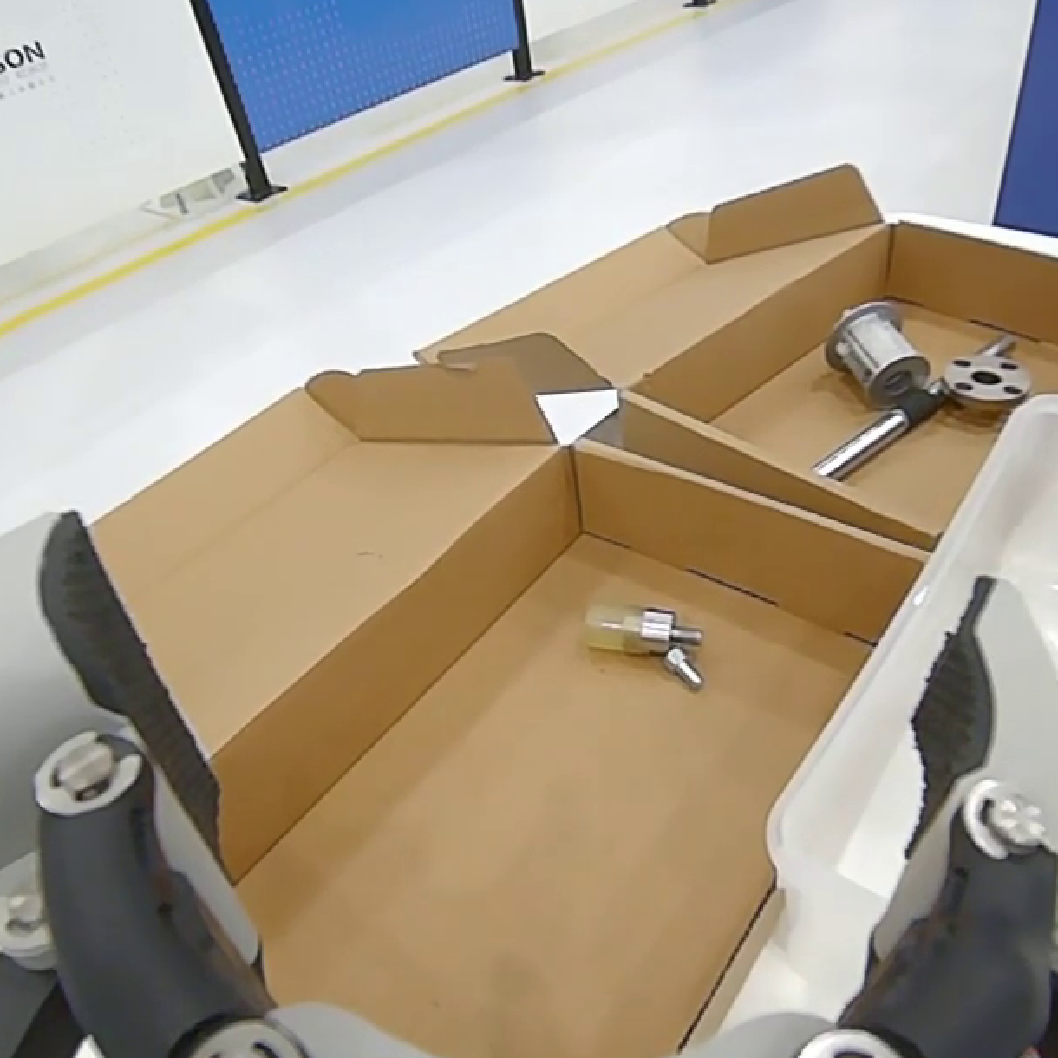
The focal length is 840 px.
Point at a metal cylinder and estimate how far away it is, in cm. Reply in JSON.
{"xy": [868, 344], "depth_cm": 56.3}
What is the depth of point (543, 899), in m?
0.340
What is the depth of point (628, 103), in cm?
317.7
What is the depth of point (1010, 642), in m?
0.110
